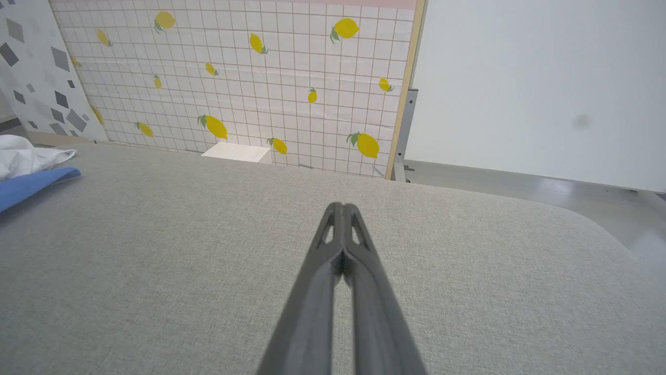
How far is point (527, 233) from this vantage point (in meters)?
0.346

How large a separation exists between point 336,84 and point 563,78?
79.5cm

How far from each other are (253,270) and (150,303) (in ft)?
0.307

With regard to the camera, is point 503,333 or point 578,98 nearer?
point 503,333

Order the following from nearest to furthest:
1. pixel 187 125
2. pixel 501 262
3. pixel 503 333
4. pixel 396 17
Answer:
pixel 503 333 → pixel 501 262 → pixel 396 17 → pixel 187 125

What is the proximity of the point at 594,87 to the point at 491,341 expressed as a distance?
1122mm

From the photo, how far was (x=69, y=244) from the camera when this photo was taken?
276 mm

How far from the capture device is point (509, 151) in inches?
40.88

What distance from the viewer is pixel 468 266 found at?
0.282 meters

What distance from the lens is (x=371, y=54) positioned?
0.770 meters

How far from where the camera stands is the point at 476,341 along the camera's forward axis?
0.218m

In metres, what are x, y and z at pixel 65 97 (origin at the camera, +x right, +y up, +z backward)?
(-1.157, 0.385, -1.043)

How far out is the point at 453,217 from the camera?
1.180 feet

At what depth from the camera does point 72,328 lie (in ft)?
0.673

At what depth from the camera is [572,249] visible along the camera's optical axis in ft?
1.079

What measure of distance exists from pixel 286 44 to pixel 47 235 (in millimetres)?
740

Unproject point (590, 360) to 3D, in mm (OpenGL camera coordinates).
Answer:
(226, -153, -211)

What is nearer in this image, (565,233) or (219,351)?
(219,351)

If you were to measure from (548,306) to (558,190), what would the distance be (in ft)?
3.726

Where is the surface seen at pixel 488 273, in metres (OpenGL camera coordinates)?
(0.169, -0.096, -0.278)

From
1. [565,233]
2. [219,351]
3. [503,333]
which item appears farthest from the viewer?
[565,233]

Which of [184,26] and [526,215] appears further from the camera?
[184,26]

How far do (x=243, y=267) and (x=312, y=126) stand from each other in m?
0.730
